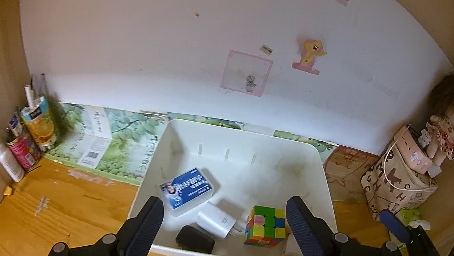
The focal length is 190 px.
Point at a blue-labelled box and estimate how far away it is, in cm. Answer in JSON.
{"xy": [188, 191], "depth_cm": 31.6}
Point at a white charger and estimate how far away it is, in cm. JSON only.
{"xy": [219, 221], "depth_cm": 27.2}
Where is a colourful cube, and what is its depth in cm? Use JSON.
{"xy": [266, 226], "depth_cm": 27.2}
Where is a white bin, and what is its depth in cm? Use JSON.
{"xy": [324, 186], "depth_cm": 30.8}
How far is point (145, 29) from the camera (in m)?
0.24
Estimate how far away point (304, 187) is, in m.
0.38
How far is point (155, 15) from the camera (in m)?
0.23
